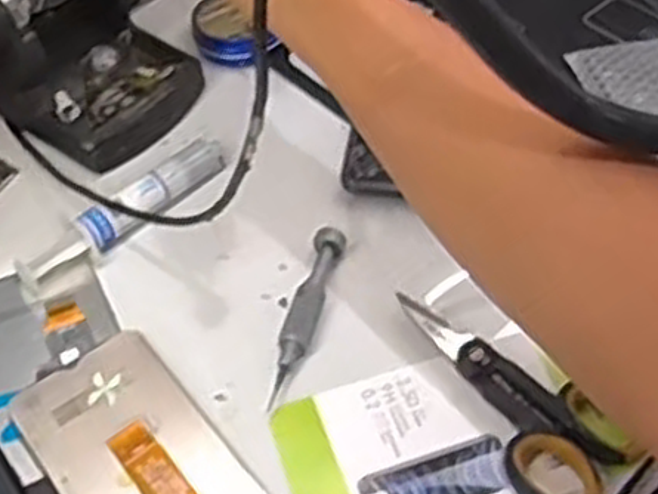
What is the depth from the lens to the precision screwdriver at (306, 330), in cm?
52.4
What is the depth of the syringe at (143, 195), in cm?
55.7
